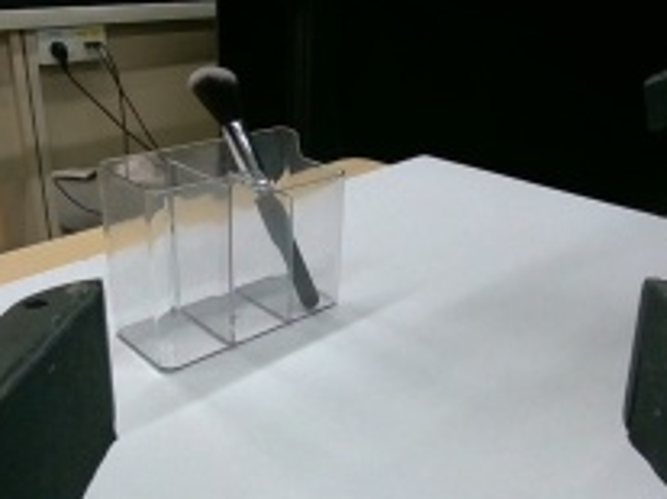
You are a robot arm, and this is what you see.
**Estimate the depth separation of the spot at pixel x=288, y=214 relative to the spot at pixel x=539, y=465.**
About 7.1 cm further away.

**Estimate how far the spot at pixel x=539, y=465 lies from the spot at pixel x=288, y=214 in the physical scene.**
The distance is about 17.8 cm.

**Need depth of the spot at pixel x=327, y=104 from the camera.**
About 132.1 cm from the camera.

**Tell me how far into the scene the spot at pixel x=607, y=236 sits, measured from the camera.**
Approximately 57.2 cm.

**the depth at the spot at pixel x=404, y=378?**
The spot at pixel x=404, y=378 sits about 37.0 cm away.

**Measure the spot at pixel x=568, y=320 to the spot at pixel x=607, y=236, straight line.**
approx 16.4 cm

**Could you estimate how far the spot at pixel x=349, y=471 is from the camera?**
Roughly 30.1 cm from the viewpoint.

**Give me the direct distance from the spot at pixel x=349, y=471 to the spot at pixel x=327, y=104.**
The distance is about 108.4 cm.

